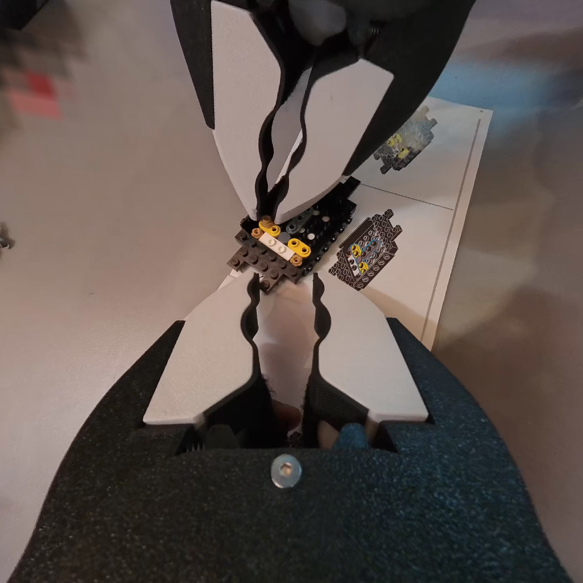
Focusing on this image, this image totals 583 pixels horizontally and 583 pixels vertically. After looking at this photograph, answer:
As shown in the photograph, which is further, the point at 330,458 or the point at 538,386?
the point at 538,386

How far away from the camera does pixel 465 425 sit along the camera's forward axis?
0.06 meters

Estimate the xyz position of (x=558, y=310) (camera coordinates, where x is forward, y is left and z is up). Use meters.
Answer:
(0.155, -0.156, -0.011)

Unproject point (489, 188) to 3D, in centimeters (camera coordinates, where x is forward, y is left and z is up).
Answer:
(17.9, -13.5, 7.0)

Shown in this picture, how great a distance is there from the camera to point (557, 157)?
0.606 feet

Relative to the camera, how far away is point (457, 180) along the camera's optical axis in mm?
181

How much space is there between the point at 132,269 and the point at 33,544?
0.498ft

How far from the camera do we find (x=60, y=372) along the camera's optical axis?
0.498ft

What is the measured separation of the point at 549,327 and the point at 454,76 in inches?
7.93

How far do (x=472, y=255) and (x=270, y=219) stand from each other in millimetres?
130

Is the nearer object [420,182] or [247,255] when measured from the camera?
[247,255]

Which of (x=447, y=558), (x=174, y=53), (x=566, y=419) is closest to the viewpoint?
(x=447, y=558)

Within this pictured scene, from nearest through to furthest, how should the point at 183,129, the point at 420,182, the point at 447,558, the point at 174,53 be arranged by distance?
the point at 447,558 → the point at 420,182 → the point at 183,129 → the point at 174,53

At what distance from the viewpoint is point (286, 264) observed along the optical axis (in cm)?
15.8

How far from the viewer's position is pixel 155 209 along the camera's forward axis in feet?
0.60

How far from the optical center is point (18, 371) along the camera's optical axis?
15.2 cm

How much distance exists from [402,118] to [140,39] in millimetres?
276

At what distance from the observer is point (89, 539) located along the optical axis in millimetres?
41

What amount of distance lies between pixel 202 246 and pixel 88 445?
134mm

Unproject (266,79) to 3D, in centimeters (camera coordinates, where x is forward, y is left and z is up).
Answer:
(9.5, 0.9, 7.9)

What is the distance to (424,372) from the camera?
0.07 metres

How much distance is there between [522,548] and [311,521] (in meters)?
0.04

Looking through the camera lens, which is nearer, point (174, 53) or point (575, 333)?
point (575, 333)
